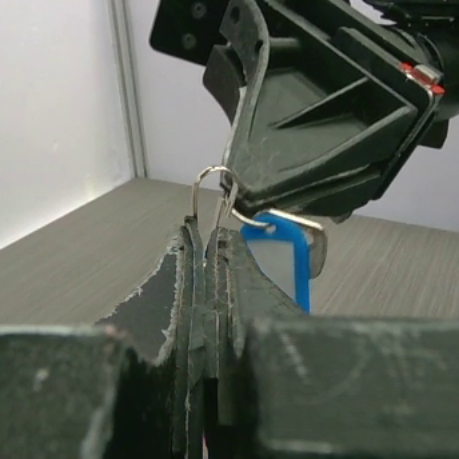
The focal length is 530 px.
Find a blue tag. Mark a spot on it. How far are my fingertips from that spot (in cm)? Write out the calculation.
Where the fingertips would meet: at (208, 242), depth ≈ 14.9 cm
Blue tag: at (279, 247), depth ≈ 14.9 cm
Ahead = object depth - fingertip depth = 14.9 - 14.9 = 0.0 cm
Right of the fingertips ≈ 2.0 cm
Down from the fingertips ≈ 0.2 cm
Total distance = √(ahead² + right² + down²) = √(0.0² + 2.0² + 0.2²) = 2.0 cm
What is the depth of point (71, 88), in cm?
95.7
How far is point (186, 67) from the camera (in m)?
0.991
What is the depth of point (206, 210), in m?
0.930
